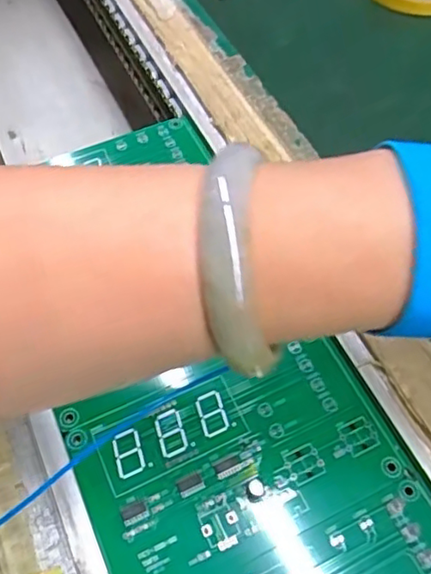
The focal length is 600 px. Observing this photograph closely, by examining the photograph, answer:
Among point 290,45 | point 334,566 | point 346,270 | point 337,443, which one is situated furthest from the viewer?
point 290,45

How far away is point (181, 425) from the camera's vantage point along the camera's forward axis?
0.255 meters

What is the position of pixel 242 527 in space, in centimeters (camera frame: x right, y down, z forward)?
(1.0, 9.2, 23.6)

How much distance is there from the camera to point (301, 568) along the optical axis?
0.229 metres

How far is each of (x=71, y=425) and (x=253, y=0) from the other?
30.8cm

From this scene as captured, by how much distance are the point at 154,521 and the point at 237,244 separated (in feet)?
0.447

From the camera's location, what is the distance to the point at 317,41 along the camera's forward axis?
1.283 ft

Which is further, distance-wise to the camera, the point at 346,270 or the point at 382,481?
the point at 382,481

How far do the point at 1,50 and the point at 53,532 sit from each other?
525 millimetres

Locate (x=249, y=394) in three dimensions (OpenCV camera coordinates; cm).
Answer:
(1.5, 4.6, 26.3)

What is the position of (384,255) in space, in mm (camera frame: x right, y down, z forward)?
(43, -8, 155)

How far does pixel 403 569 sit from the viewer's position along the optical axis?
0.750ft

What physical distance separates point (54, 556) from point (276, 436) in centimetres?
9.6

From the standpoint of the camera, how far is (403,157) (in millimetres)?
165

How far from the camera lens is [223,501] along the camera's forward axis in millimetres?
240

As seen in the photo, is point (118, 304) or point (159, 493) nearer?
point (118, 304)

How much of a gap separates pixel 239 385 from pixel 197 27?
236 millimetres

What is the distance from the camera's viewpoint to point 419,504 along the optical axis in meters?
0.240

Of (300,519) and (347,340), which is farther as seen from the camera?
(347,340)

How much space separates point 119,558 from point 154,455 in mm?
39

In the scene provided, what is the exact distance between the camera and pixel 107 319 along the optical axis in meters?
0.165

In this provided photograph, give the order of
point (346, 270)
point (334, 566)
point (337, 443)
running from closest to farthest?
point (346, 270)
point (334, 566)
point (337, 443)

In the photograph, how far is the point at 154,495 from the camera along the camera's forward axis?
241 mm
